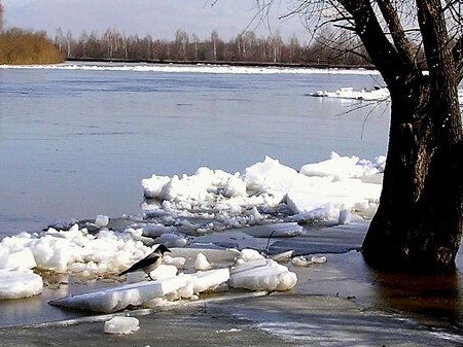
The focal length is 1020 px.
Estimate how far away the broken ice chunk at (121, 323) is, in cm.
768.8
